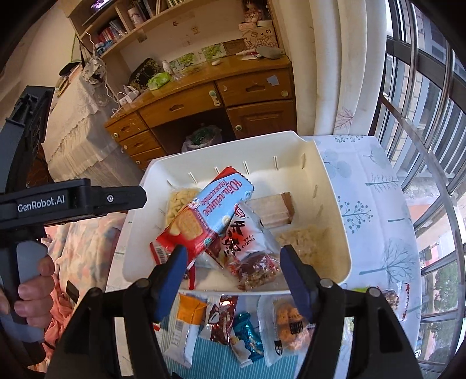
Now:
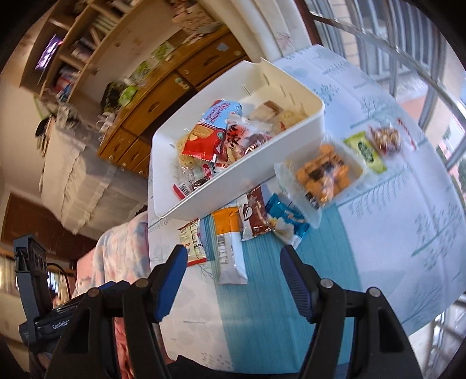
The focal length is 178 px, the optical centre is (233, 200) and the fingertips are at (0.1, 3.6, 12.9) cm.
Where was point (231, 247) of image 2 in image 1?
[186, 335]
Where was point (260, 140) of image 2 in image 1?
[260, 262]
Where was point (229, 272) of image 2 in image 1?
[177, 352]
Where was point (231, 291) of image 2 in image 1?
[173, 366]
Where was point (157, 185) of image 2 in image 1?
[133, 236]
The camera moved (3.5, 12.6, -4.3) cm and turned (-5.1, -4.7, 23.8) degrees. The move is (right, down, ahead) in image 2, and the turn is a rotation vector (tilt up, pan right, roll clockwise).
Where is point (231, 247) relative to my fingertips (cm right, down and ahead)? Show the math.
In image 1: (186, 335)
Lens distortion: too large to triangulate
Estimated depth ≈ 27.2 cm
Right of the camera = (x − centre x) × depth / focal length = (231 − 233) × 27.2 / 178 = -0.3 cm
Down from the camera = (y − centre y) × depth / focal length = (247 − 200) × 27.2 / 178 = 7.2 cm
From the fingertips = (right, down, depth) − fingertips = (-0.3, 7.2, 27.2) − (0.1, 3.6, 12.9) = (-0.4, 3.6, 14.3) cm
Is that point where the fingertips would close? no
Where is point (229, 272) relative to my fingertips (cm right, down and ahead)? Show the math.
In image 1: (177, 352)
Lens distortion: too large to triangulate
Estimated depth ≈ 26.4 cm
Right of the camera ≈ -0.6 cm
Down from the camera ≈ 11.2 cm
From the fingertips = (right, down, depth) − fingertips = (-0.6, 11.2, 26.4) − (0.1, 3.6, 12.9) = (-0.7, 7.6, 13.5) cm
Is that point where the fingertips would close? no
